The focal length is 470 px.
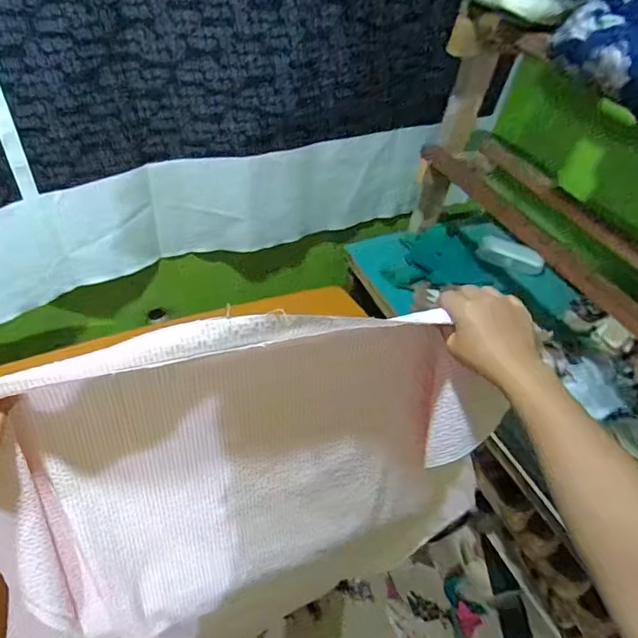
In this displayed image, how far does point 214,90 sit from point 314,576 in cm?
114.2

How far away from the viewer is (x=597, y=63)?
712 mm

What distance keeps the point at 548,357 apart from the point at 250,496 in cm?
73.2

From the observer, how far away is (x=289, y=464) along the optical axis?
0.539 m

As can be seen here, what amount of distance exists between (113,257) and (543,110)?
1.006 meters

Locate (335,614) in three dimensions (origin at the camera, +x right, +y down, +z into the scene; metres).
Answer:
(0.034, 0.766, 1.119)

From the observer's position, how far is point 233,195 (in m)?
1.049

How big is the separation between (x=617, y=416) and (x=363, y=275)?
1.905ft

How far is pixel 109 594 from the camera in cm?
45.0

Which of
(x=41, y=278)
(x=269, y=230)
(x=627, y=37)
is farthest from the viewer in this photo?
(x=269, y=230)

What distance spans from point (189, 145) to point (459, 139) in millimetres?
605

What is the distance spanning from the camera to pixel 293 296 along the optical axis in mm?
993

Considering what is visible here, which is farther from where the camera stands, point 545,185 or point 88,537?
point 545,185

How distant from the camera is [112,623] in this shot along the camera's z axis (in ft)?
1.517

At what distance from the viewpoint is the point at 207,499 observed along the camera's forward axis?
505 millimetres

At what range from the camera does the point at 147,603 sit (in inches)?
18.88

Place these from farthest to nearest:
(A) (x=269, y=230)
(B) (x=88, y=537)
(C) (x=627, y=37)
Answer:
(A) (x=269, y=230)
(C) (x=627, y=37)
(B) (x=88, y=537)

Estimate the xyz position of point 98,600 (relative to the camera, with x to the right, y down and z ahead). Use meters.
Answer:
(-0.253, 0.322, 0.456)

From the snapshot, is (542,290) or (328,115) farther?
(542,290)

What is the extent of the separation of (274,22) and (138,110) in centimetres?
27.5

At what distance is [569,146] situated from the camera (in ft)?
3.942

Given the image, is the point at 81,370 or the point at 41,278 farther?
the point at 41,278

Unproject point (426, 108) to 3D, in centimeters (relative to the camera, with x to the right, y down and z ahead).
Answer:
(20.8, -43.1, 112.3)
